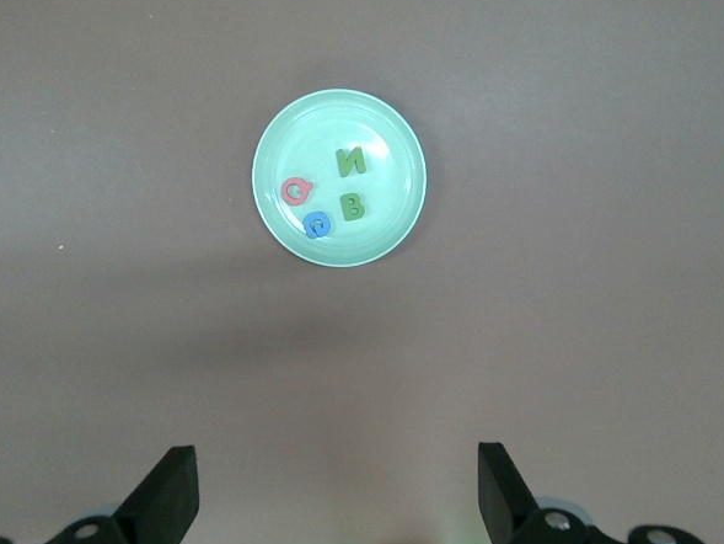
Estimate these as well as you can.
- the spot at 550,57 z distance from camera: 20.6 in
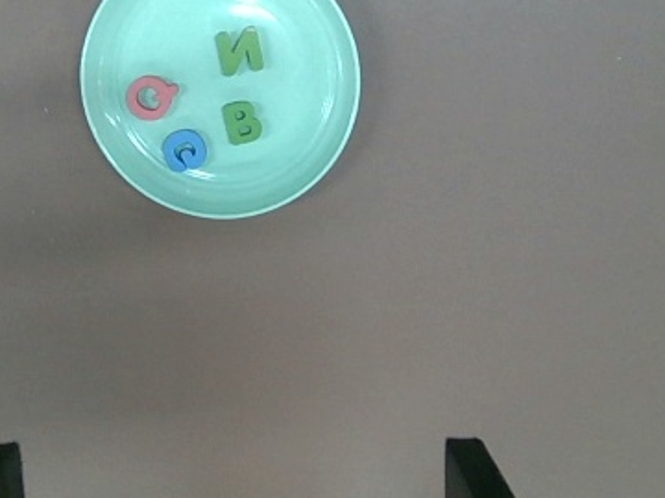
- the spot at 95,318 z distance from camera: 22.7 in
